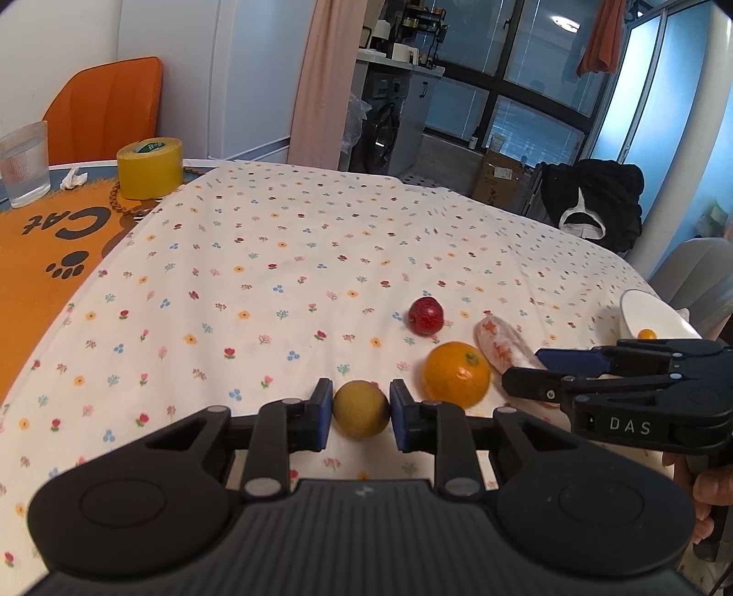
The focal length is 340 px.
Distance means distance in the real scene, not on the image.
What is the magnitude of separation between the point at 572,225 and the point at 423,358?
109.7 cm

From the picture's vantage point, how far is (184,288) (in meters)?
0.197

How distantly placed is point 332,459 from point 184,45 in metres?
0.957

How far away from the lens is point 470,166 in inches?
94.92

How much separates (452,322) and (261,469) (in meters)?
0.198

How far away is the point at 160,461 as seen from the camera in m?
0.060

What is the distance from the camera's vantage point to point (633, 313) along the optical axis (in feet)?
0.892

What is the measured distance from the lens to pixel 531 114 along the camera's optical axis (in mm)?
2090

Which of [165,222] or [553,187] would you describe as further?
[553,187]

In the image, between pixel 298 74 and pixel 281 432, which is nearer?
pixel 281 432

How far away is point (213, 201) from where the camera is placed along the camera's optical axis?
0.300 metres

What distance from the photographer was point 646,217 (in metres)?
0.940

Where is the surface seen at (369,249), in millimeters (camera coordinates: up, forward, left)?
(50, 293, -5)

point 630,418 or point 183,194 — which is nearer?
point 630,418

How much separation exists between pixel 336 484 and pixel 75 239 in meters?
0.335

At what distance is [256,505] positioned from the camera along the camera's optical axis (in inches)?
2.09

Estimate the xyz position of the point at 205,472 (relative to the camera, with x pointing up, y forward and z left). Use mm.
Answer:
(-34, 60, 33)

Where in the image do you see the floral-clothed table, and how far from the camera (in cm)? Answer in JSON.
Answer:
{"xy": [275, 256], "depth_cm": 26.1}
